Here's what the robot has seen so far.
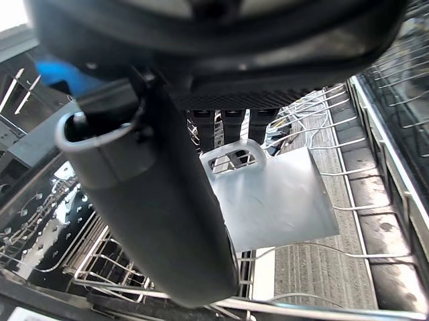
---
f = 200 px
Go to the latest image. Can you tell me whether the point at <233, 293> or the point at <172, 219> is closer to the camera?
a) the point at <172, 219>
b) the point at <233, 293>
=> a) the point at <172, 219>
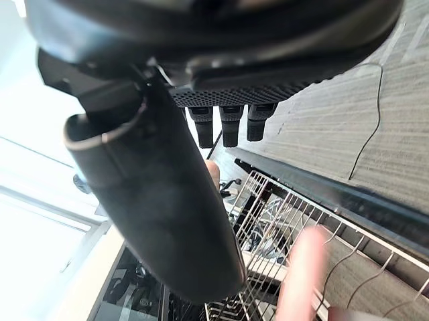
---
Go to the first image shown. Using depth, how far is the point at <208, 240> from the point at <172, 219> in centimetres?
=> 1.8 cm
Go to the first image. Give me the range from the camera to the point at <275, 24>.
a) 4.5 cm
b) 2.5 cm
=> a) 4.5 cm
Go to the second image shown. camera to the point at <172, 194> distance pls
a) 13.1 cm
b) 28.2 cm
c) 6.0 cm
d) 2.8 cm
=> c) 6.0 cm
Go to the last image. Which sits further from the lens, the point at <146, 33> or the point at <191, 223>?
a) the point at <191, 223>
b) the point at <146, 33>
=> a) the point at <191, 223>
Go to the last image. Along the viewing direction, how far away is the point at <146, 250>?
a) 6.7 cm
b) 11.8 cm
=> a) 6.7 cm
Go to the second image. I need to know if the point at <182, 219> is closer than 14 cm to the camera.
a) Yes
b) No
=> a) Yes
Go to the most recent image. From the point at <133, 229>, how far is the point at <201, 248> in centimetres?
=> 2.4 cm
